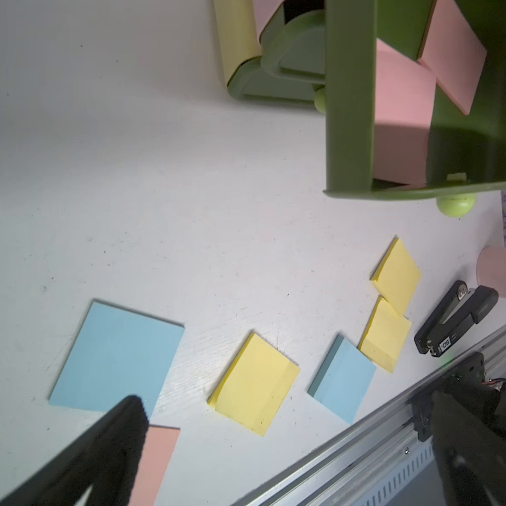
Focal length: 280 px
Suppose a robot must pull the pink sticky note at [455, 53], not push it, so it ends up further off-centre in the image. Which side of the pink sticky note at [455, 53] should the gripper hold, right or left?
Right
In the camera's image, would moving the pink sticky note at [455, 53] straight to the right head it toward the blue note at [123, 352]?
No
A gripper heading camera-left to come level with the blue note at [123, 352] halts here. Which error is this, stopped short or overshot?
Stopped short
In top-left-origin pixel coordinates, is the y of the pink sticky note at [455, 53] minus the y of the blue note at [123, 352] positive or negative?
Negative
